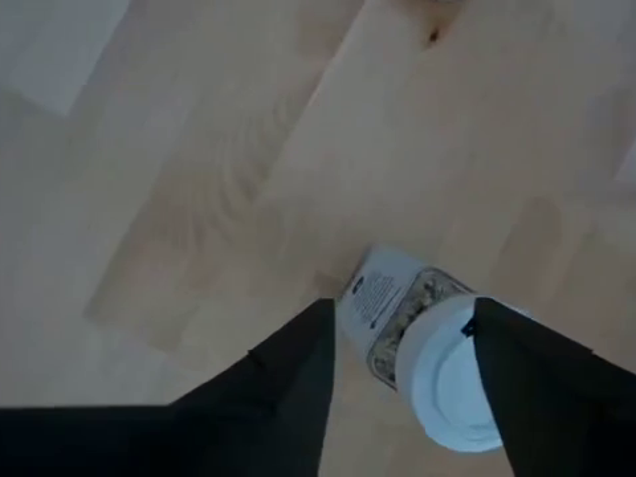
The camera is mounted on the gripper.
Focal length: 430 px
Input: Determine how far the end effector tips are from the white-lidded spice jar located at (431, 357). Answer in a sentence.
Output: Measured from the fingertips, the white-lidded spice jar located at (431, 357) is 1.4 cm away.
